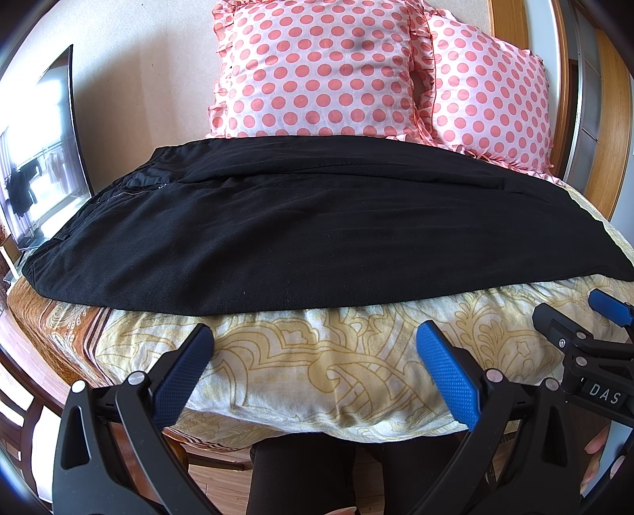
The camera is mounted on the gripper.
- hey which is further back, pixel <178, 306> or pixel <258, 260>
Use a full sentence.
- Comparing how far pixel <178, 306> and pixel <258, 260> are from the camera, the farther is pixel <258, 260>.
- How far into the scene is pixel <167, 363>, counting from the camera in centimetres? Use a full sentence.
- The camera is separated from pixel <167, 363> by 7 cm.
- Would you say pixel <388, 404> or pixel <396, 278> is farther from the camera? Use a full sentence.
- Checking pixel <388, 404> against pixel <396, 278>, the farther from the camera turns out to be pixel <396, 278>.
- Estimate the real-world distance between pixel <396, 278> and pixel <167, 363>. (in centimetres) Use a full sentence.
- Pixel <396, 278> and pixel <167, 363> are 13 cm apart.
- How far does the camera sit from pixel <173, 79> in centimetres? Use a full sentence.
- Looking through the camera, pixel <173, 79> is about 46 cm away.
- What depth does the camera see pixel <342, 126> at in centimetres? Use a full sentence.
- Pixel <342, 126> is at a depth of 43 cm.
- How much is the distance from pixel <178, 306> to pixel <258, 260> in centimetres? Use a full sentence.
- A string stretched from pixel <178, 306> to pixel <258, 260> would measure 6 cm.
